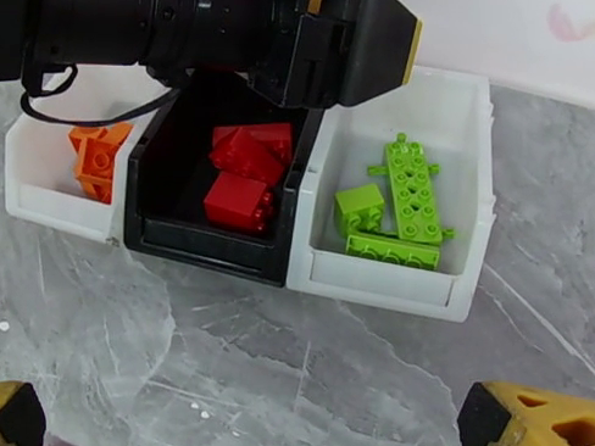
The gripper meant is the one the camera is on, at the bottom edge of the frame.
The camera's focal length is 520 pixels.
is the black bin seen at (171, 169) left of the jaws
Yes.
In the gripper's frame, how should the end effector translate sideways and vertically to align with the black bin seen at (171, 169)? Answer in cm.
left 6.0, then down 9.9
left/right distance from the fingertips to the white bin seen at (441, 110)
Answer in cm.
right 15.7
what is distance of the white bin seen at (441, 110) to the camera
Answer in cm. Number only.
39.3
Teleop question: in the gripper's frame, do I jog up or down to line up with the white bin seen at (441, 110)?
down
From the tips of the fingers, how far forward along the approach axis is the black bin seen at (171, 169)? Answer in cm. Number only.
28.9
